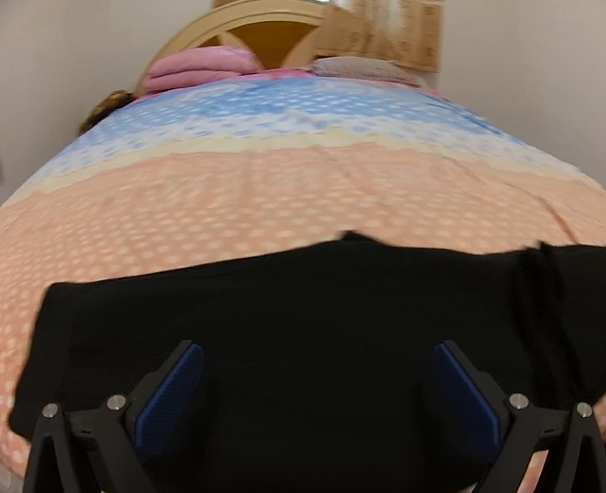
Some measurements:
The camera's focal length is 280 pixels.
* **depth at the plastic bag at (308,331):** no plastic bag visible
* **camera proximity the wooden headboard at (278,33) vs the spot at (378,395):** the spot at (378,395)
* **nearest to cam (the pillow at (355,66)|the spot at (301,170)):** the spot at (301,170)
